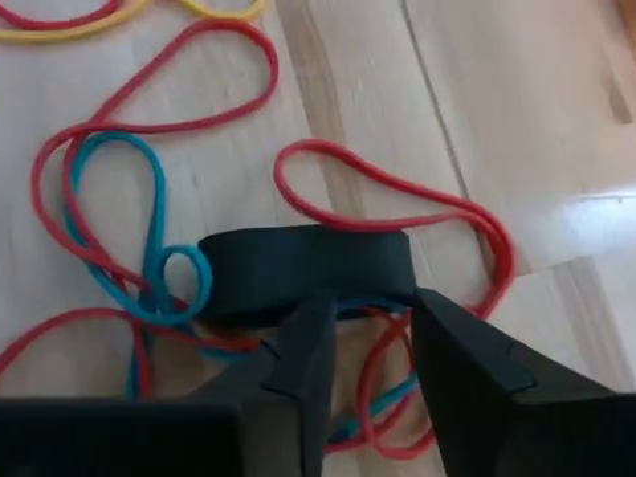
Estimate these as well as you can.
Question: am i right that pixel (x=489, y=399) is further from camera than pixel (x=375, y=160)
Answer: No

Question: Give me the range from the camera to pixel (x=357, y=338). (Unit: m) A rough figure will do. Use a full sentence.
Answer: Pixel (x=357, y=338) is at a depth of 0.12 m.

Question: Estimate the camera's range to pixel (x=58, y=403). (Unit: m) A rough figure will do. Use a full sentence.
Answer: The estimated depth of pixel (x=58, y=403) from the camera is 0.04 m.

Question: Is pixel (x=215, y=236) out past 0.22 m from the camera?
Answer: No

Question: Work out how far pixel (x=489, y=399) is from pixel (x=375, y=160). (Unit: m) A rough figure will do. Use a full sentence.
Answer: The actual distance between pixel (x=489, y=399) and pixel (x=375, y=160) is close to 0.08 m.

Question: Tell me the distance from the viewpoint to pixel (x=395, y=179). (Unit: m) A rough figure will do. Use a full sentence.
Answer: The distance between the lens and pixel (x=395, y=179) is 0.13 m.

